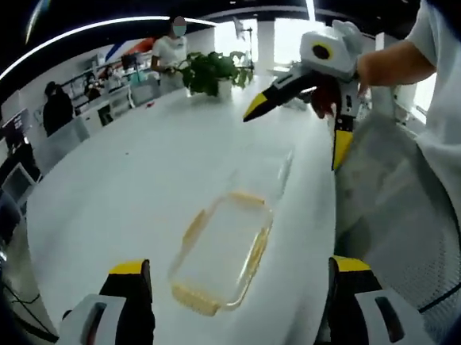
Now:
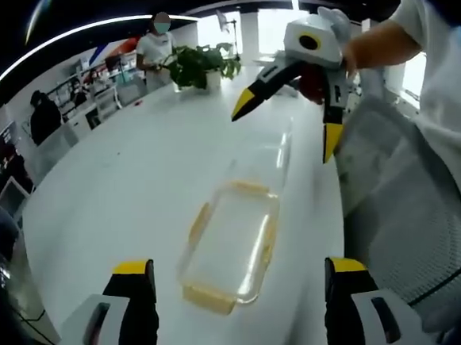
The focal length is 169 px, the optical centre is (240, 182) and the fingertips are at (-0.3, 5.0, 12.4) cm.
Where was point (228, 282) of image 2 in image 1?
[216, 286]
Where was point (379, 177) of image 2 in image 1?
[379, 193]
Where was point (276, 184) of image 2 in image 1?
[272, 198]
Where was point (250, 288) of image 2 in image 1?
[235, 292]
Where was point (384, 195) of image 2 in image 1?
[382, 212]
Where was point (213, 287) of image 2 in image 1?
[201, 289]
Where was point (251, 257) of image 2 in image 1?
[240, 264]
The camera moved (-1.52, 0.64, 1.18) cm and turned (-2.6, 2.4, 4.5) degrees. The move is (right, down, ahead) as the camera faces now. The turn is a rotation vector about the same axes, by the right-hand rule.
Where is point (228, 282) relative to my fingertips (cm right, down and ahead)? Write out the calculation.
In image 1: (216, 286)
Lens distortion: too large to triangulate
Depth by eye: about 18.2 cm
Right of the camera: about -1.4 cm
Down from the camera: about 12.4 cm
Offset = (right, down, depth) - fingertips = (-1.4, 12.4, 18.2) - (-0.3, 5.0, 12.4) = (-1.1, 7.4, 5.8) cm
Between the fingers? no
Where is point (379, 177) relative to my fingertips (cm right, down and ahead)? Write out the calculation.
In image 1: (379, 193)
Lens distortion: too large to triangulate
Depth by eye: about 21.8 cm
Right of the camera: about 24.2 cm
Down from the camera: about -0.9 cm
Offset = (right, down, depth) - fingertips = (24.2, -0.9, 21.8) - (-0.3, 5.0, 12.4) = (24.5, -5.9, 9.4) cm
Between the fingers? no
